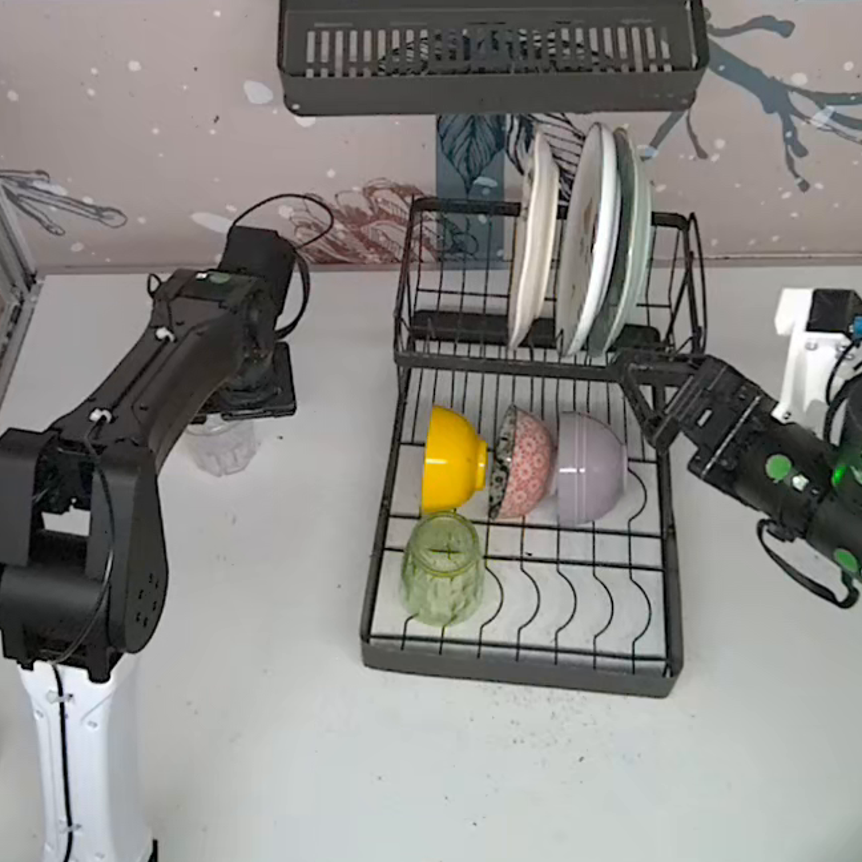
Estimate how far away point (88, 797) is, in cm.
61.1
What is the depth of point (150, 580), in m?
0.58
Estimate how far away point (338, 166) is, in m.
1.17
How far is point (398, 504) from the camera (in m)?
1.00
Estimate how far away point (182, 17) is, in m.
1.02
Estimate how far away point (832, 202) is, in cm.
121.8
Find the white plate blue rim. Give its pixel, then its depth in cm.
(593, 249), 74.6 cm
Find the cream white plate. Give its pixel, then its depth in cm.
(535, 240), 75.8 cm
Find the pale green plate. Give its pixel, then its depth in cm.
(635, 197), 75.4 cm
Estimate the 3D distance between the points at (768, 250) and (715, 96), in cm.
27.9
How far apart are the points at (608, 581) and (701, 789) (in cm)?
19.5
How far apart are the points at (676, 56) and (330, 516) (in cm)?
58.1
